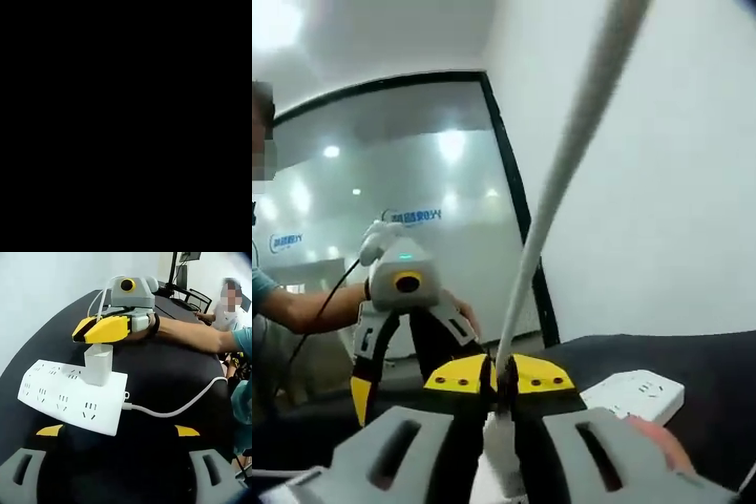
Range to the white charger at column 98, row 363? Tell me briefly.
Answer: Close to 132 millimetres.
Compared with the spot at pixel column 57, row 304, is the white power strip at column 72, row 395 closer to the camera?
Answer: yes
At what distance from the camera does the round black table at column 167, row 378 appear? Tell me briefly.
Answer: Estimated at 219 millimetres.
